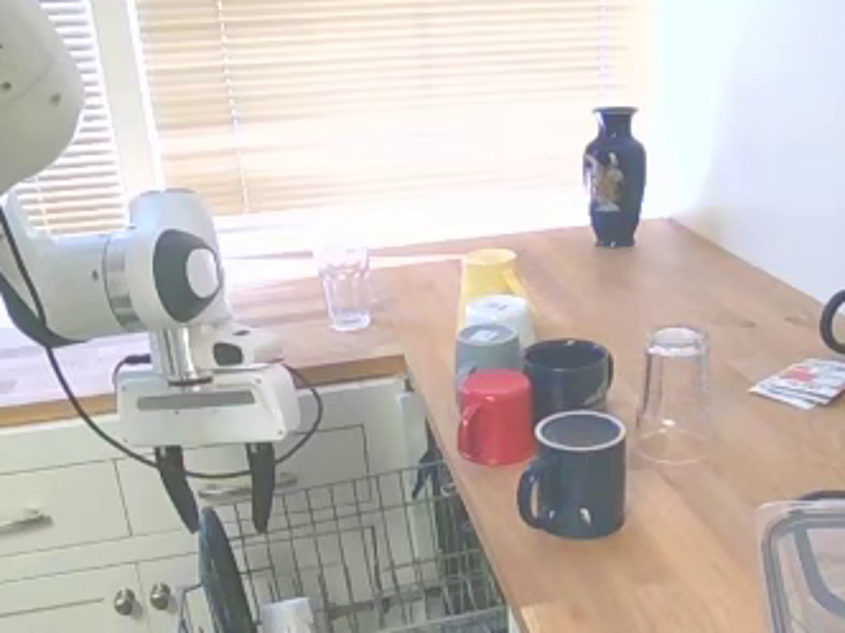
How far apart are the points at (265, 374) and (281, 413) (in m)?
0.04
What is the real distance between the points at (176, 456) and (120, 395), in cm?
8.6
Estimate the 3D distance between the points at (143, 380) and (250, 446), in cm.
13.4
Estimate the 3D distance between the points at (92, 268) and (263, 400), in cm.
20.5
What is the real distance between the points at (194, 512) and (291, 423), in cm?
16.9
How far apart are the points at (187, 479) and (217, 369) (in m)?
0.15
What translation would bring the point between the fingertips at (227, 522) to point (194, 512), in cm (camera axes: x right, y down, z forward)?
-3.9, -0.9, 1.4
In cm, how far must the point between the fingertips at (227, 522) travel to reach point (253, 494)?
5.7
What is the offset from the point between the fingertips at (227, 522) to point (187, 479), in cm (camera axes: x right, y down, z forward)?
-4.5, -4.6, 0.5
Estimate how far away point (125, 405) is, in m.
1.05
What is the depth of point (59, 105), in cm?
70.9
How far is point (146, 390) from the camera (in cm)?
103.6
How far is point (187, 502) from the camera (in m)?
1.06
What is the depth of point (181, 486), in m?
1.06
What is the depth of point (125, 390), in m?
1.04
